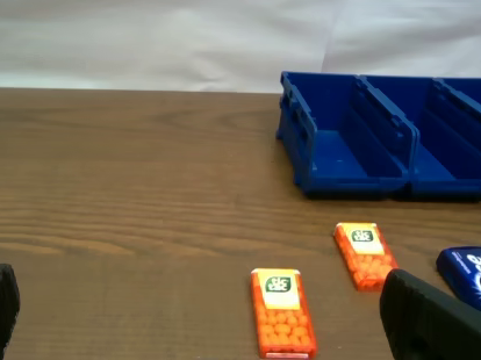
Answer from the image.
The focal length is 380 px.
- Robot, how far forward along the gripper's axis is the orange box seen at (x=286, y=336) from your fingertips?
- 10.3 cm
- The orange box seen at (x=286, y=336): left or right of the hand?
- right
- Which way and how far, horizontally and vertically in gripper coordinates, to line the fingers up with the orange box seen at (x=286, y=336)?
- right: 5.7 cm, down: 14.9 cm
